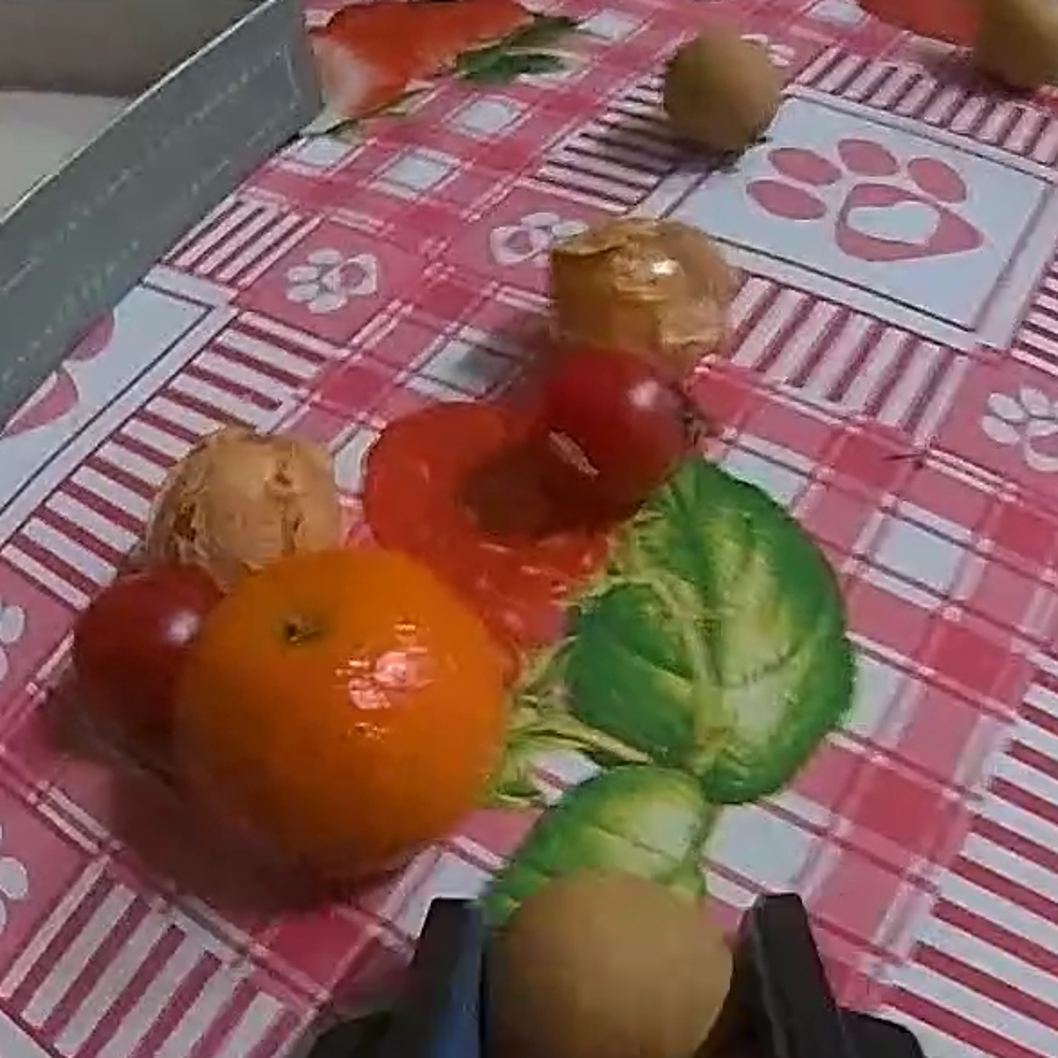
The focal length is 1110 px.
- If you ran a tape measure from the lens to each object, which of the big orange at x=341, y=698 or the small round brown longan at x=721, y=80 would give the larger reading?
- The small round brown longan.
- If you covered the half of the photo that does show the small round brown longan at x=721, y=80, which half would stay visible, left or right?
- Left.
- Under the convention that brightness falls off with distance from the lens in a depth image, which object shows up more dimly, the small round brown longan at x=721, y=80 or the big orange at x=341, y=698?
- The small round brown longan.
- If the arm swaps the places of the small round brown longan at x=721, y=80 and the big orange at x=341, y=698, which way does the small round brown longan at x=721, y=80 travel in the image, left or right?
- Left.
